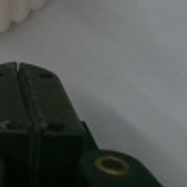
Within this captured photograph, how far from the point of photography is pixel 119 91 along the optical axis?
0.144m

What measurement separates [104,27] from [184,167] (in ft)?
0.171

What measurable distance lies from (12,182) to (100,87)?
0.072 m

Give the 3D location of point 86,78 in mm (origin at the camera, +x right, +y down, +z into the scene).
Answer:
(-3, -5, 143)

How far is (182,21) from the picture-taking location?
158 millimetres

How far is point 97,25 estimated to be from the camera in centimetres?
15.1

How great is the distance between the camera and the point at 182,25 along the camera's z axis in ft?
0.517

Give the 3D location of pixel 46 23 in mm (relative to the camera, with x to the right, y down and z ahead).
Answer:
(-17, -25, 147)

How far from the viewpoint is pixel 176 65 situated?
152 mm

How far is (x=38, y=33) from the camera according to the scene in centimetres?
14.5

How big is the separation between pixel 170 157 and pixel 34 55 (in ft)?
0.176

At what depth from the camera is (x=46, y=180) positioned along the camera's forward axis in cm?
7.6

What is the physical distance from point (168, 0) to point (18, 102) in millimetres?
94

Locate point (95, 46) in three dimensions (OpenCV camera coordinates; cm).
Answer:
(0.0, -1.6, 14.8)

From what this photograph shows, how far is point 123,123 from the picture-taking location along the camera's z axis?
0.461ft

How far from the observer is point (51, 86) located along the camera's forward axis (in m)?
0.091

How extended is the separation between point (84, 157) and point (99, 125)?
64mm
